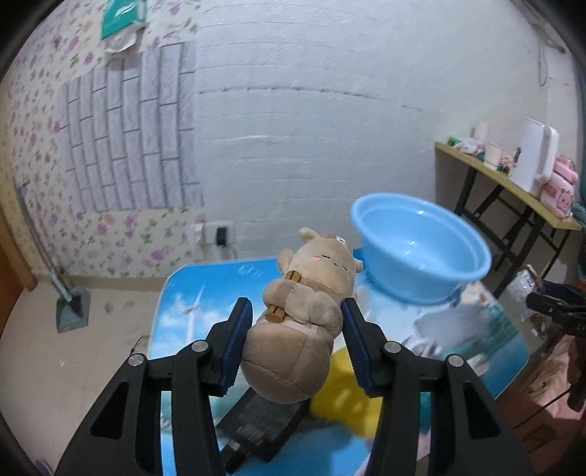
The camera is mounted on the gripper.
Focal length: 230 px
Of point (210, 193) and point (211, 252), the camera is farther from point (211, 252).
The distance separating point (211, 252) and point (266, 55) is roughly 75.2 cm.
Ranking point (202, 307) and point (219, 387) by depth, the farther comes out as point (202, 307).
The camera's distance to point (266, 55) comes out to 47.8 cm.
The photo places point (115, 348) at a depth of 66.2 cm.
Looking through the camera, point (197, 113) is about 55.7 cm away.
The distance from point (219, 387) to point (210, 193) is 75.1 cm.
